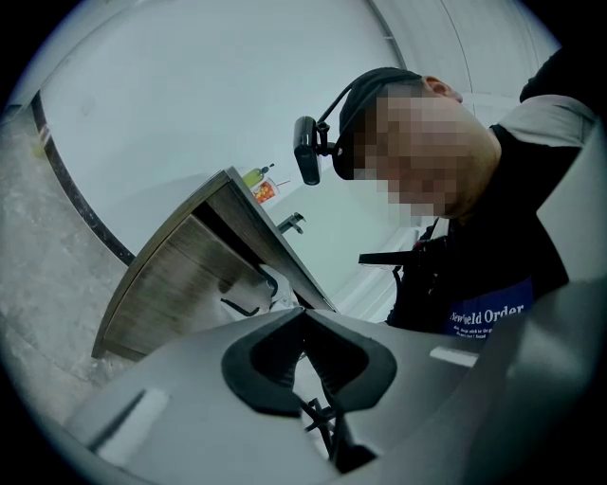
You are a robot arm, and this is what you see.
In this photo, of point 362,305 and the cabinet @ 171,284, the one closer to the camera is the cabinet @ 171,284.
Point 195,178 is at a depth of 0.532 m.
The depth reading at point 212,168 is 0.553 m.
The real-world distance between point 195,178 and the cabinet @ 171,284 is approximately 0.541 m.
